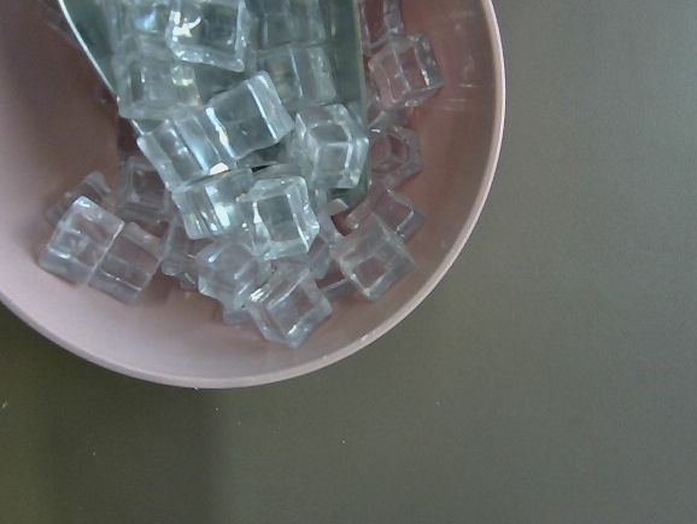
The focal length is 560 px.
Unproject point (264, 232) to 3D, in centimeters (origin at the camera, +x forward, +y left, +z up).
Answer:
(20.5, 3.1, 1.1)

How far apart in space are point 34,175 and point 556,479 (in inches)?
12.02

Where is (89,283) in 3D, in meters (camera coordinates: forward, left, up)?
(0.223, 0.104, -0.008)

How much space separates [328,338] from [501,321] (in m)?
0.129

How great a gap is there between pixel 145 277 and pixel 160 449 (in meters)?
0.118

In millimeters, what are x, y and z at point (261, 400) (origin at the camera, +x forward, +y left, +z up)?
(300, 47, -74)

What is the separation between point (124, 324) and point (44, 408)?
116 millimetres

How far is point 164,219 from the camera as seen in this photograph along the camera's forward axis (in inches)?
9.12

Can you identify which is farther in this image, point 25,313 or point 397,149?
point 397,149

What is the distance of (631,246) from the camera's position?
0.304m

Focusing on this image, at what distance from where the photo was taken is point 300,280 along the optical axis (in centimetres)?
21.6

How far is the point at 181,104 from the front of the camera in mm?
196

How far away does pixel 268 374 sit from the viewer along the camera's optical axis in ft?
0.651

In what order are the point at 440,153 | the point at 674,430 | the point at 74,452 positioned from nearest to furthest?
the point at 440,153, the point at 74,452, the point at 674,430

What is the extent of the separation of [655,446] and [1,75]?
0.368 metres

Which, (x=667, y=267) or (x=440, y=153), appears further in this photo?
(x=667, y=267)

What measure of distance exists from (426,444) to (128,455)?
0.527ft

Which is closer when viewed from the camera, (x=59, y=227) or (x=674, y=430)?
(x=59, y=227)

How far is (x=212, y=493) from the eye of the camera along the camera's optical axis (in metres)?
0.304

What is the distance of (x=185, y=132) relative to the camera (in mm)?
195

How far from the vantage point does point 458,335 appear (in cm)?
30.3

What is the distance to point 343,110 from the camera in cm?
20.2

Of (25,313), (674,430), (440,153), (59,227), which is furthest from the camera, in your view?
(674,430)
